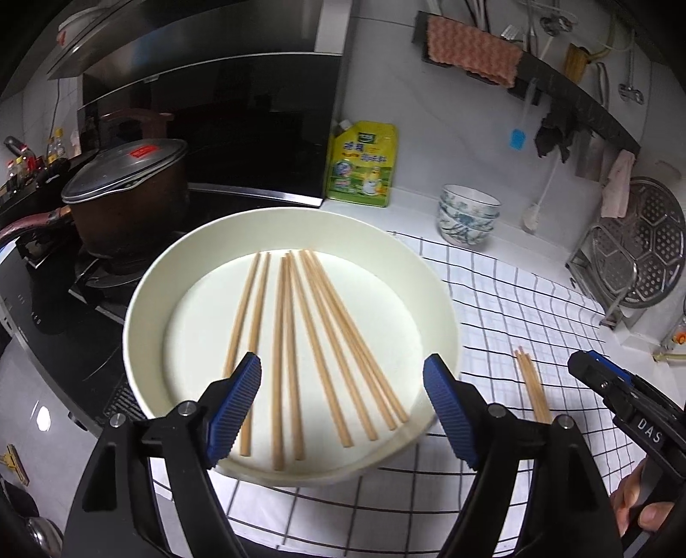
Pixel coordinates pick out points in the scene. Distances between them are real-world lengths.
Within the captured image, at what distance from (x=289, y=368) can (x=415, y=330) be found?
5.39 inches

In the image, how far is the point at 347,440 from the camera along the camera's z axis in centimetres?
17.9

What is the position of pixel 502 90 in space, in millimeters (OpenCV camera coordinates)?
(315, -388, 334)

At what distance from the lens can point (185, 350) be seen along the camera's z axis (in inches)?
8.24

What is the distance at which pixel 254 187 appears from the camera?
1.645 feet

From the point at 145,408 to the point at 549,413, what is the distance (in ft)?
1.316

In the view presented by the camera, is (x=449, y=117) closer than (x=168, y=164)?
No

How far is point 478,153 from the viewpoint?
43.9 centimetres

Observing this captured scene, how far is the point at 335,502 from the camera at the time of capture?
0.155 metres

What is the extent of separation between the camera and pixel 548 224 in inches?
19.19

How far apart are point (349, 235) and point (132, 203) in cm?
26.2

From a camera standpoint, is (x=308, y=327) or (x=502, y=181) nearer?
(x=308, y=327)

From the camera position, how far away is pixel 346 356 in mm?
234

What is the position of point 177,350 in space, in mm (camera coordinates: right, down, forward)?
(-156, 59, 207)

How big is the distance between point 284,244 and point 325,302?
0.103 metres

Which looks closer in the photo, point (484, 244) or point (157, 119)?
point (157, 119)

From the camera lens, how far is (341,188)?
0.511m

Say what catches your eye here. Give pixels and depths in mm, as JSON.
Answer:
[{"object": "lidded dark pot", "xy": [129, 202], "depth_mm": 200}, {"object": "round cream dish", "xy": [433, 283], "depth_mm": 251}, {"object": "yellow-green pouch", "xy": [362, 168], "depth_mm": 490}, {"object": "chopsticks", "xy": [291, 343], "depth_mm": 235}]
